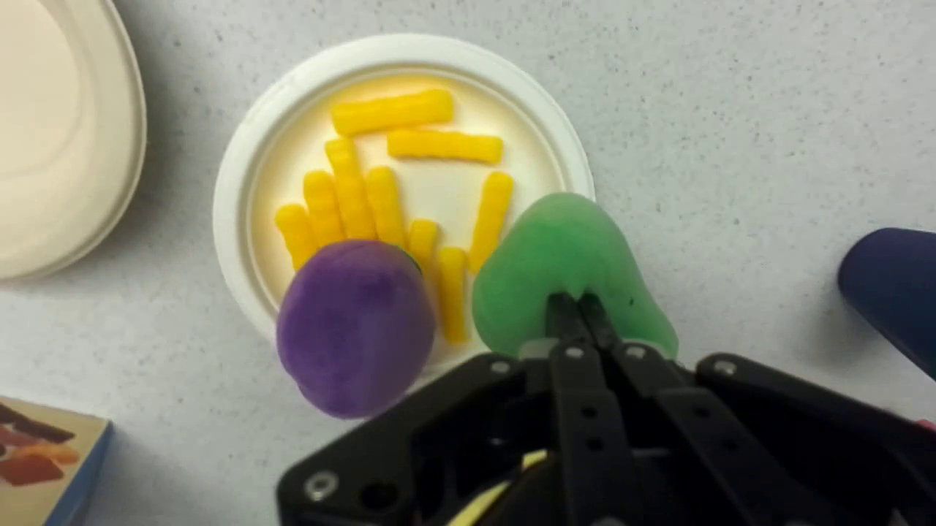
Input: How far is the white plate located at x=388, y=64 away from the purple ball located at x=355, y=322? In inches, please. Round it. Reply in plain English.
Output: About 4 inches, straight-line.
